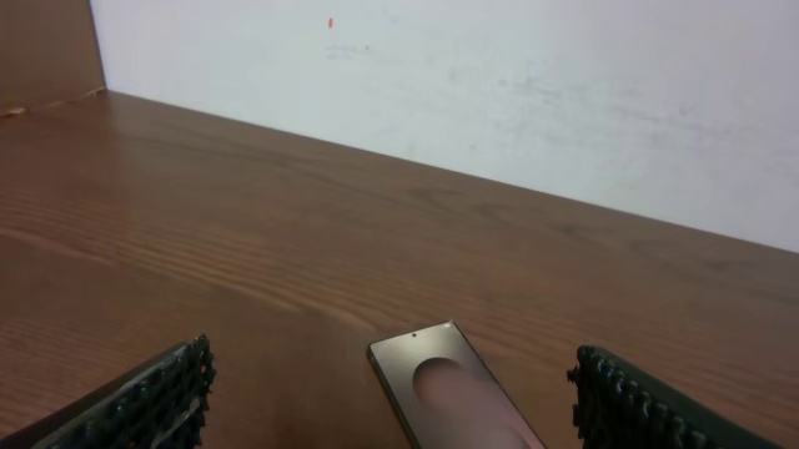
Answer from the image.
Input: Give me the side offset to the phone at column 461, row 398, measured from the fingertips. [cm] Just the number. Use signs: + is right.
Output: 4.2
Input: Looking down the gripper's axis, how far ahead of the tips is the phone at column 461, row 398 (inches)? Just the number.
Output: 5.2
